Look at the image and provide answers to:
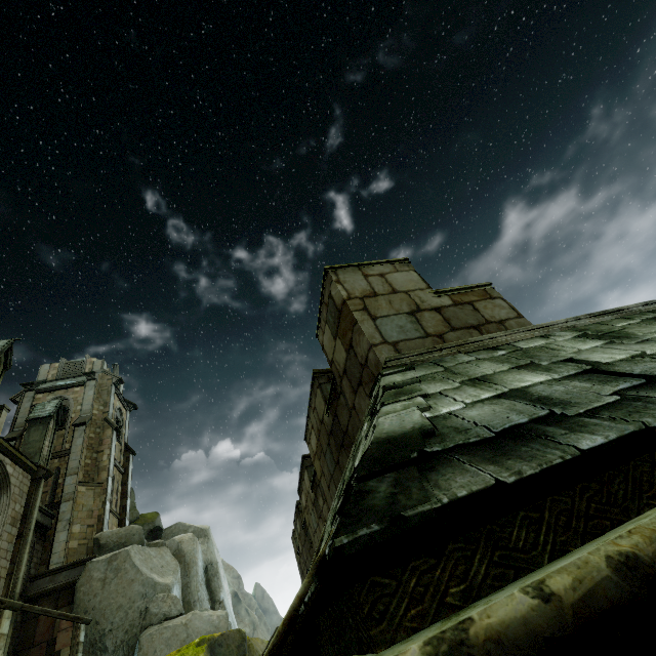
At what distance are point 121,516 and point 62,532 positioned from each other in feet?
19.5

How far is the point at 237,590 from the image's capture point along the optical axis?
65.1 meters

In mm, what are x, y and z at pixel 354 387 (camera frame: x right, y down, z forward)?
(336, 771, 4215)

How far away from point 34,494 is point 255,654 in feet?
51.0

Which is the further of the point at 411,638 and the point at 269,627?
the point at 269,627

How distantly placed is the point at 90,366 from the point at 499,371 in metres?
34.8

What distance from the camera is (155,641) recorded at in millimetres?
15398

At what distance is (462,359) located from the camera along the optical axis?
295cm

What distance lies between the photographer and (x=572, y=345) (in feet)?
9.95

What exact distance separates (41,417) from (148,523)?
43.8 feet

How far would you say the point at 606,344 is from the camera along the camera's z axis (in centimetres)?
297

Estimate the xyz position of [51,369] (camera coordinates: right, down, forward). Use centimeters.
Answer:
(-2395, 360, 2844)

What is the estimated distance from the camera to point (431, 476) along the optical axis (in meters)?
1.32

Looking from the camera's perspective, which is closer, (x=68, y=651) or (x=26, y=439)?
(x=68, y=651)

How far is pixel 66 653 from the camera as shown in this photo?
14016 millimetres

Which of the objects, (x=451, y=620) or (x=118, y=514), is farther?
(x=118, y=514)

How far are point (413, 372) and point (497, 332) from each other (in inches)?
66.6

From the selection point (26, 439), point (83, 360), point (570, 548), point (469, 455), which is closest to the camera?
point (570, 548)

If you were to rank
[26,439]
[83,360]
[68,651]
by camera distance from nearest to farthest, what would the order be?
[68,651]
[26,439]
[83,360]

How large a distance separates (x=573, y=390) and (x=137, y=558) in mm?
24285

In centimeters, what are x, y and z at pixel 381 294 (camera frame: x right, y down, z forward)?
(70, -43, 424)

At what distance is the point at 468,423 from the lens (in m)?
1.76

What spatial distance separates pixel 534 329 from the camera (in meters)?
3.84
